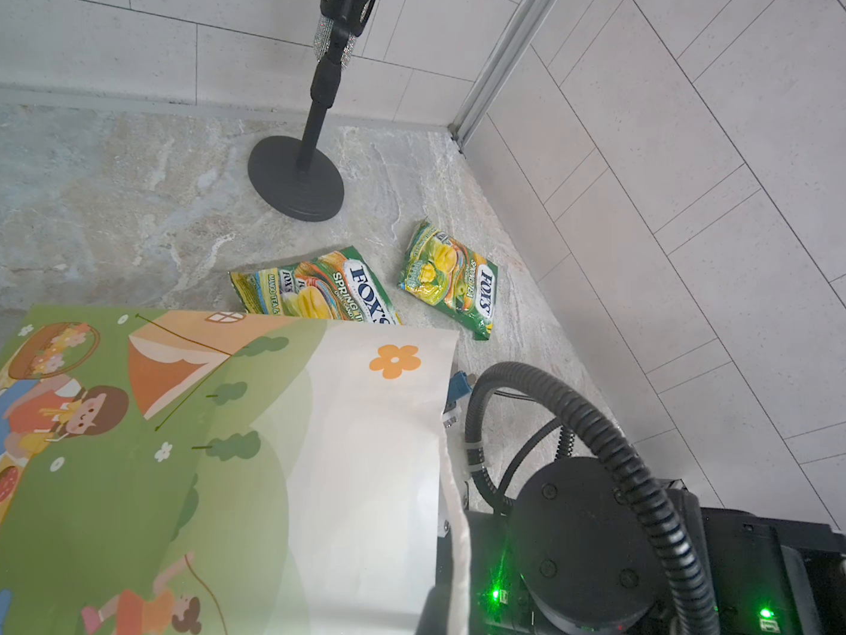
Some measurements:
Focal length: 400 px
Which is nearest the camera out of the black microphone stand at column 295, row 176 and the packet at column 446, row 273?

The black microphone stand.

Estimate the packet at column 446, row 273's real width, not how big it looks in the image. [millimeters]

145 millimeters.

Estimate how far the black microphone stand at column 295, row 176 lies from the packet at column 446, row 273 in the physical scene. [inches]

8.6 inches.

